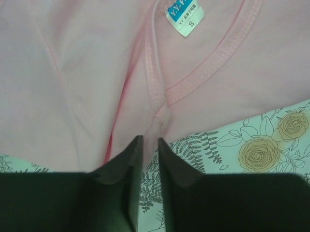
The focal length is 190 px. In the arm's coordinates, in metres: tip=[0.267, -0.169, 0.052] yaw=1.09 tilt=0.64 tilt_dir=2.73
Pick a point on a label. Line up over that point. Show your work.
Label: at (184, 14)
Going straight down, the gripper lands at: (151, 127)
Offset right in the image: about 0.028 m
Offset up in the image: about 0.099 m
Image right, in the arm's axes = (cos(yaw), sin(yaw)) = (cos(1.09), sin(1.09)) = (0.462, 0.887)
Image up, in the arm's axes = (-sin(yaw), cos(yaw)) = (-0.887, 0.462)
Move = offset right * image right + offset up * image up = 0.028 * (0.462, 0.887) + 0.099 * (-0.887, 0.462) = (-0.075, 0.071) m
New position = tip + move = (0.267, -0.169) + (-0.075, 0.071) = (0.192, -0.098) m
Length of the move = sqrt((-0.075)^2 + 0.071^2) = 0.103 m
Lined up before moving (within 0.02 m)? 0.103 >= 0.02, so no
